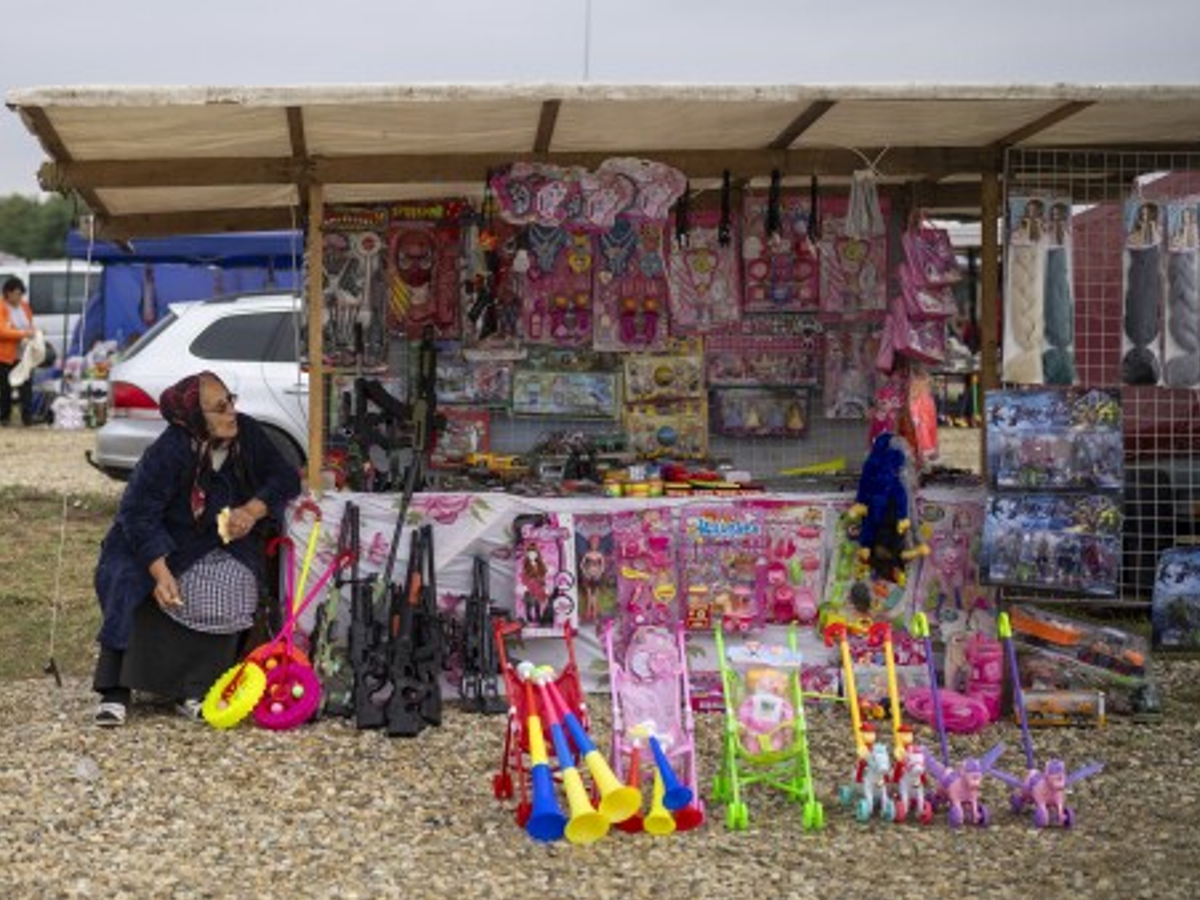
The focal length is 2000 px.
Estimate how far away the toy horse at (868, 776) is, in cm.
630.1
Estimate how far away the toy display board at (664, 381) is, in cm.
913.3
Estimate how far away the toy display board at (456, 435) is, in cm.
914.8
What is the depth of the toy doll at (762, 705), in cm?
657.8
